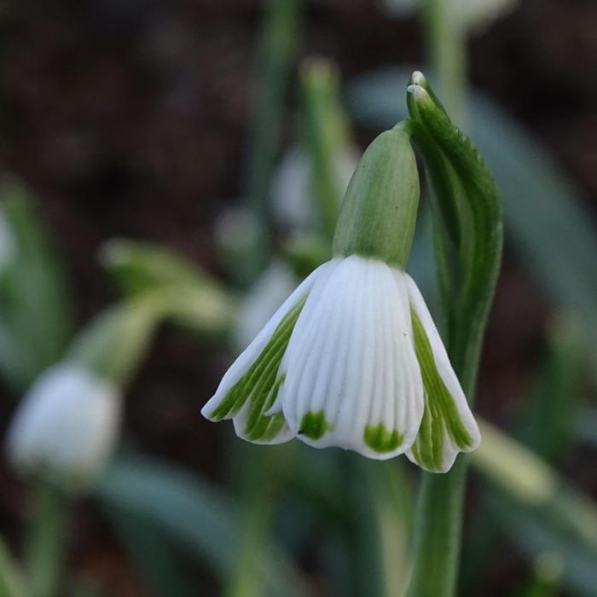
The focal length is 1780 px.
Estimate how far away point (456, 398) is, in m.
0.15
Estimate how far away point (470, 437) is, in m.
0.16
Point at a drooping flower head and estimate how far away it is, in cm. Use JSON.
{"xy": [357, 339], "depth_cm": 15.4}
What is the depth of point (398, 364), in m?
0.15
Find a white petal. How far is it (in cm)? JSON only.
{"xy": [354, 364], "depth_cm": 15.3}
